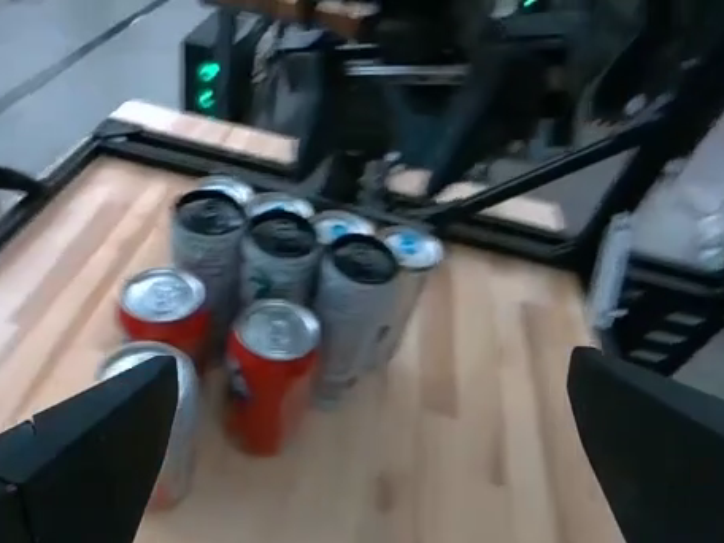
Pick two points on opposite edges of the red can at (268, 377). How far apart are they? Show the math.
True size ≈ 5.8 cm
Opposite edges: (229, 373), (313, 382)
Apparent size = √((313 - 229)² + (382 - 373)²) = 84 px
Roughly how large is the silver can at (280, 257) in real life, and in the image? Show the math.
True size ≈ 6.8 cm
Opposite edges: (279, 297), (282, 210)
Apparent size = √((282 - 279)² + (297 - 210)²) = 87 px
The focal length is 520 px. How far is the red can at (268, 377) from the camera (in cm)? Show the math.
Depth = focal length × true size / apparent size = 520 × 5.8 / 84 = 35.9 cm
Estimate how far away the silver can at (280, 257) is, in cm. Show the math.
Depth = focal length × true size / apparent size = 520 × 6.8 / 87 = 40.6 cm
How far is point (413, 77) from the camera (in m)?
0.299
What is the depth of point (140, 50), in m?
3.307
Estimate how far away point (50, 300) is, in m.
0.553
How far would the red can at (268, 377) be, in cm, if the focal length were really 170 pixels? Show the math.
Depth = focal length × true size / apparent size = 170 × 5.8 / 84 = 11.7 cm
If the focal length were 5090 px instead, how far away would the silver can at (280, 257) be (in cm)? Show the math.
Depth = focal length × true size / apparent size = 5090 × 6.8 / 87 = 397.8 cm
